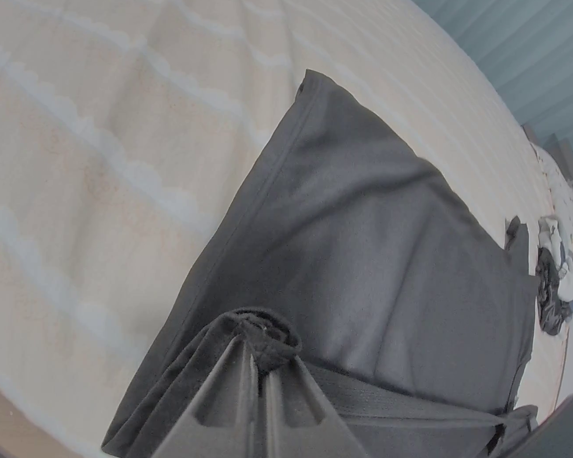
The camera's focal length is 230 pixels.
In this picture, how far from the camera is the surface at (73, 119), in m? It's roughly 0.098 metres from the lens.
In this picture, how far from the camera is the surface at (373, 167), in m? It's roughly 0.172 metres from the lens.
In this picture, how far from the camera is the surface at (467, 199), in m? It's roughly 0.264 metres from the lens.
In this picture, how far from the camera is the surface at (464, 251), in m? It's roughly 0.209 metres from the lens.
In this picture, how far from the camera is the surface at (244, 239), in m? It's roughly 0.125 metres from the lens.
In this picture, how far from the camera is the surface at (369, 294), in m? It's roughly 0.150 metres from the lens.
